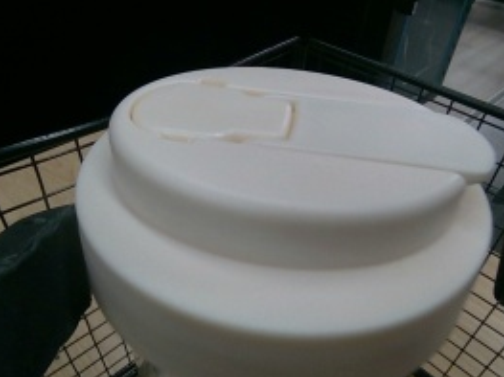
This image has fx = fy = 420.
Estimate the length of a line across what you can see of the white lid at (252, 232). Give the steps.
True span ≈ 6.7 cm
Opposite edges: (80, 221), (486, 248)
Span in pixels = √((486 − 80)² + (248 − 221)²) = 407 px
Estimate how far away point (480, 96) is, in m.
1.929
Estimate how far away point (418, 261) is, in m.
0.068
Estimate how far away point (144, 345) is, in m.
0.062
